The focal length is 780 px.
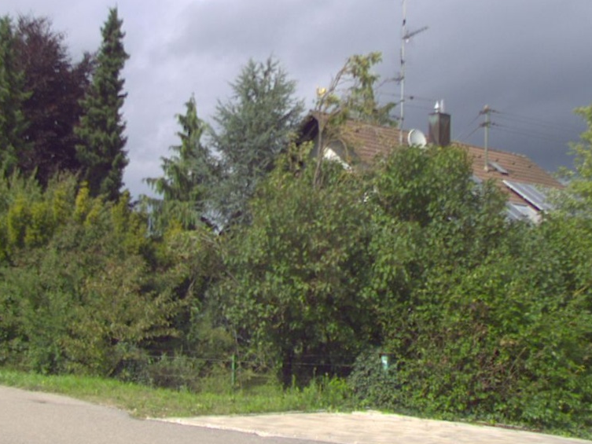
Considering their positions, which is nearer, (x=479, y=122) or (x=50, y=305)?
(x=50, y=305)

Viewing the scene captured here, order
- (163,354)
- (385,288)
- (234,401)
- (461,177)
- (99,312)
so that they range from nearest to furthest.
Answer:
(234,401) < (385,288) < (461,177) < (99,312) < (163,354)

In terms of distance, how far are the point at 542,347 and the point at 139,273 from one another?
9.23 m

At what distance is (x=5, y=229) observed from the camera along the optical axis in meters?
18.5

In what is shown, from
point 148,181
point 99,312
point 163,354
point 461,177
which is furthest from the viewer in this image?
point 148,181

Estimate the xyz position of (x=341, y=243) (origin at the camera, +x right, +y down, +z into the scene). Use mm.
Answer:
(682, 331, 12494)

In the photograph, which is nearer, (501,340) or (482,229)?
(501,340)

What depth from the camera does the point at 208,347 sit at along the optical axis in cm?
1902

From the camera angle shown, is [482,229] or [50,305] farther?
[50,305]

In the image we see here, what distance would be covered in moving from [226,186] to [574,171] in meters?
10.8

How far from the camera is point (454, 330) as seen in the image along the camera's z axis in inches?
464

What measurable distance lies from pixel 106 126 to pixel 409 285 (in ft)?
66.2

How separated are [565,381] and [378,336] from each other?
279cm

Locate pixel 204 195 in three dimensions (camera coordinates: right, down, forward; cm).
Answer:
(-349, -99, 2951)

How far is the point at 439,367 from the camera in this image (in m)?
11.8

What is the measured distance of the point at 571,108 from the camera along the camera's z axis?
59.3ft

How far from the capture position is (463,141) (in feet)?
44.4

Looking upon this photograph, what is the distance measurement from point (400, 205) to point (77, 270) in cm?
624

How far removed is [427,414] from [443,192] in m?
3.65

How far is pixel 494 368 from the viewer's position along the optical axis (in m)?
11.8

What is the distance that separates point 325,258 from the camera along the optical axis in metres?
11.3

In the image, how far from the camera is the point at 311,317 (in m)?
12.3

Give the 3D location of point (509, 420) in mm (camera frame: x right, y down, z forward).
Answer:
(3024, 2768, 11549)
